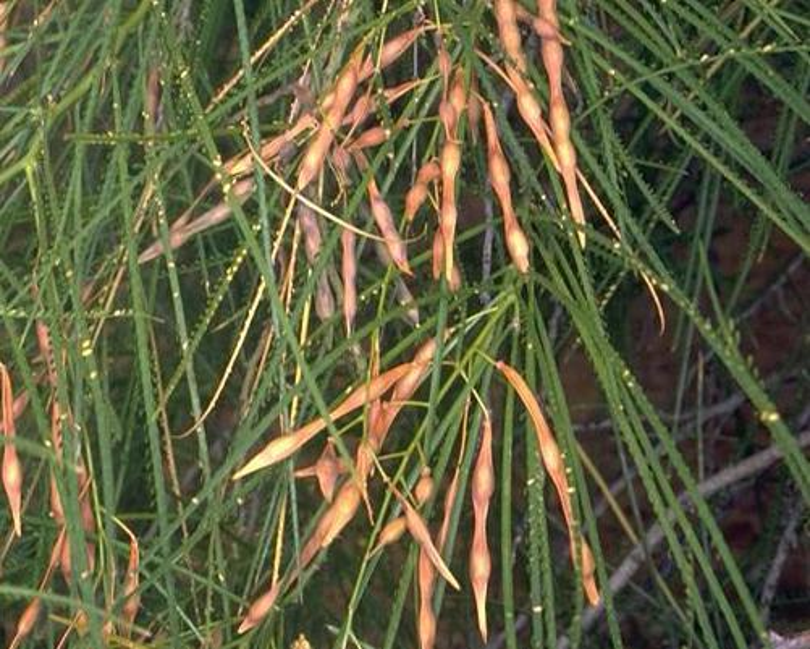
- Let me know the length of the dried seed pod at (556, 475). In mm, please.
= 98
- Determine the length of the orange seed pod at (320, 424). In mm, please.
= 80
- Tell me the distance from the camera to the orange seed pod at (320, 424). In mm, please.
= 1057
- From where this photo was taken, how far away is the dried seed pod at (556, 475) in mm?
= 1051
